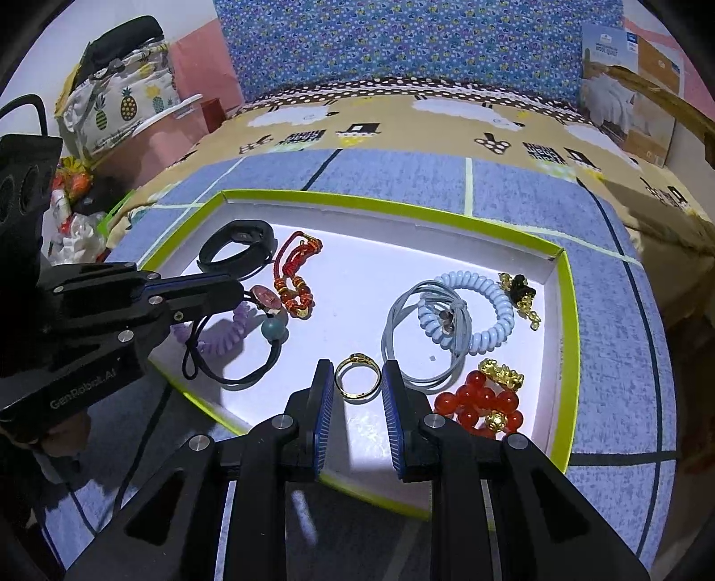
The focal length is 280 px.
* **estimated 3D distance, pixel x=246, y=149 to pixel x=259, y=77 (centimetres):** 90
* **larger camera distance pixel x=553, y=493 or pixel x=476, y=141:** pixel x=476, y=141
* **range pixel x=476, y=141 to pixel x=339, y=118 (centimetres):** 38
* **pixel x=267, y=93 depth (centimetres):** 106
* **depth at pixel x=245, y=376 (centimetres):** 14
